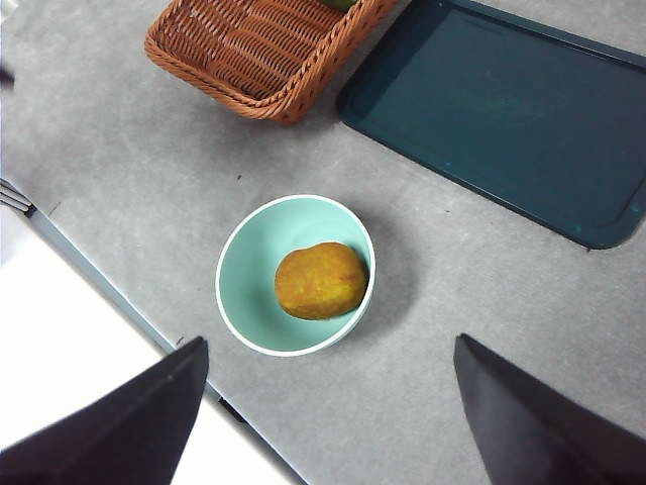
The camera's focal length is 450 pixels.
> In the picture, does the teal bowl at [293, 222] sit to the left or to the right of the jaws of the gripper?
left
> Determine whether the gripper, moving straight ahead, would come within 4 cm of the orange-brown fruit at [319, 283]. Is it so?
no
